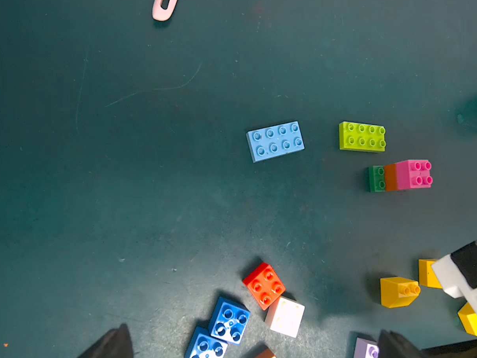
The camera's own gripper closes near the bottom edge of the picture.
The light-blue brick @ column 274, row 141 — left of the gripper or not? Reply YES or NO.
NO
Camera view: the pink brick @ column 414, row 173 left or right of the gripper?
right
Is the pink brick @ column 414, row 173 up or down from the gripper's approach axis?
down
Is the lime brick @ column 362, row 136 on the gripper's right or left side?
right
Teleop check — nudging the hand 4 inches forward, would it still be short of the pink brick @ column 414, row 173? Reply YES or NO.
YES
